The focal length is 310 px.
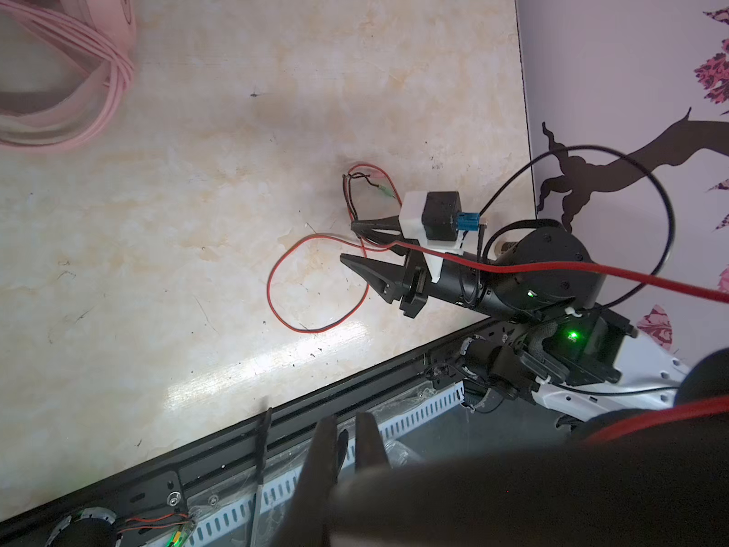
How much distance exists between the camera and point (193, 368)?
1.277ft

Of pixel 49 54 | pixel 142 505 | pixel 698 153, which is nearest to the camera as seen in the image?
pixel 49 54

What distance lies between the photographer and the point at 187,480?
394 millimetres

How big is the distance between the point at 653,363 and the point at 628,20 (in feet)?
1.932

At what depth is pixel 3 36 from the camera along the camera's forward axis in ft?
0.913

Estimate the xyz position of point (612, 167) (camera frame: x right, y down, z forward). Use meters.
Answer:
(0.483, -0.196, 0.631)

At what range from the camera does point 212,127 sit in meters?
0.379

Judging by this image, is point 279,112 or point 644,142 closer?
point 279,112

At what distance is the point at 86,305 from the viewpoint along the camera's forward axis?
0.329 m

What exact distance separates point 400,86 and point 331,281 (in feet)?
1.080

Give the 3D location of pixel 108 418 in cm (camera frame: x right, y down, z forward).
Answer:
(-30.5, 16.0, 34.8)

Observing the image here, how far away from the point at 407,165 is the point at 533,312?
0.315 m

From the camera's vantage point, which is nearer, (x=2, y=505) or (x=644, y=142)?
(x=2, y=505)

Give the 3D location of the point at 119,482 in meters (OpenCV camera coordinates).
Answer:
(-0.296, 0.235, 0.357)

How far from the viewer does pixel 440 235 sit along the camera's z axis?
0.872 ft

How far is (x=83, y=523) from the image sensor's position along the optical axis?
0.324 m

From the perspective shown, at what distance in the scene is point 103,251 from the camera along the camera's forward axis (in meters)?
0.333

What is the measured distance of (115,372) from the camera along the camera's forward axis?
1.142ft

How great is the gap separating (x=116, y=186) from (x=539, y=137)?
81.4 centimetres

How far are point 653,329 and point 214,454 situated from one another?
820 mm

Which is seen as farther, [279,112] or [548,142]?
[548,142]

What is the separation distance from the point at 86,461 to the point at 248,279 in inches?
10.49

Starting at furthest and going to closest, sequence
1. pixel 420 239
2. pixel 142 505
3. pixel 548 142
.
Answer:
pixel 548 142, pixel 142 505, pixel 420 239
